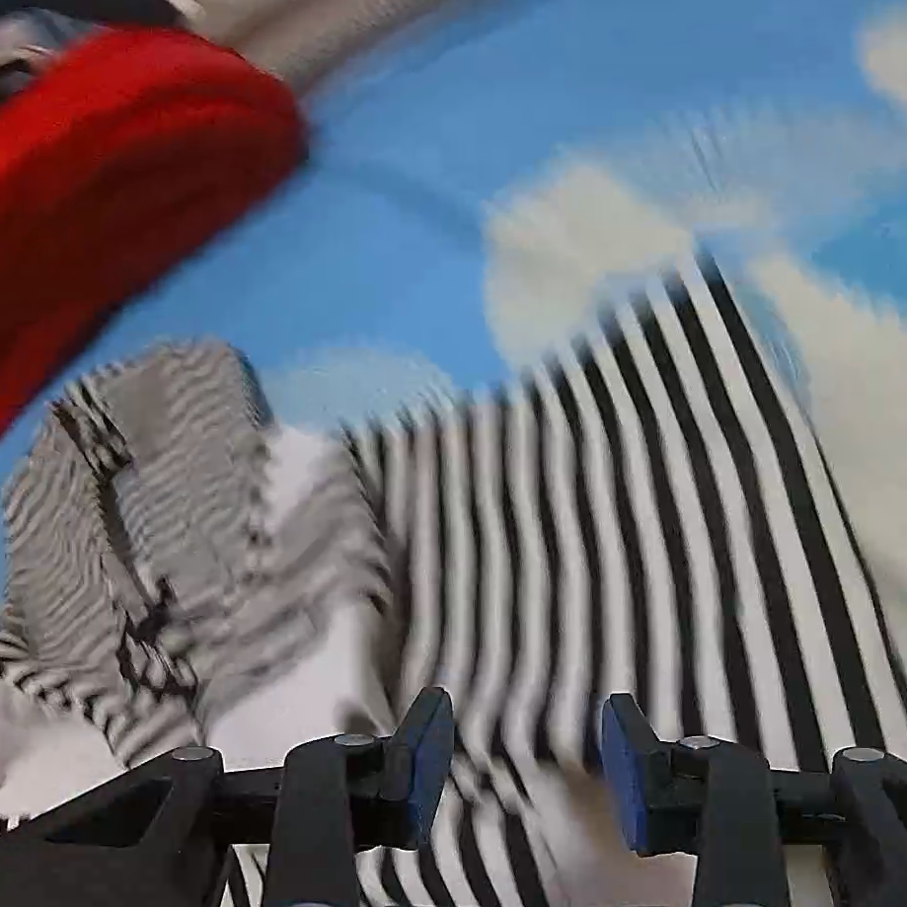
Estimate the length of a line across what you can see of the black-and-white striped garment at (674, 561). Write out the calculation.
Real span ≈ 16.8 cm
Edge pixels: (396, 665), (839, 501)
Apparent span = √((839 - 396)² + (665 - 501)²) = 472 px
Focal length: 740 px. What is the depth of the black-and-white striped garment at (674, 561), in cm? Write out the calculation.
Depth = focal length × real span / apparent span = 740 × 16.8 / 472 = 26.3 cm
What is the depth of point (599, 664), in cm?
23.9
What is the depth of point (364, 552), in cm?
28.1
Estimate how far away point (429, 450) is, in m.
0.328
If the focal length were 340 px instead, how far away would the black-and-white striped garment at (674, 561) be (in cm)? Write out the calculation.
Depth = focal length × real span / apparent span = 340 × 16.8 / 472 = 12.1 cm
